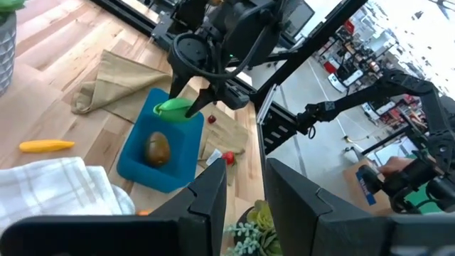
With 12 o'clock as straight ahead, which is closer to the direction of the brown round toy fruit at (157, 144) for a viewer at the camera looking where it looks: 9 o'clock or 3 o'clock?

9 o'clock

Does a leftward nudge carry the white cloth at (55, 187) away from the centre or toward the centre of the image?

away from the centre

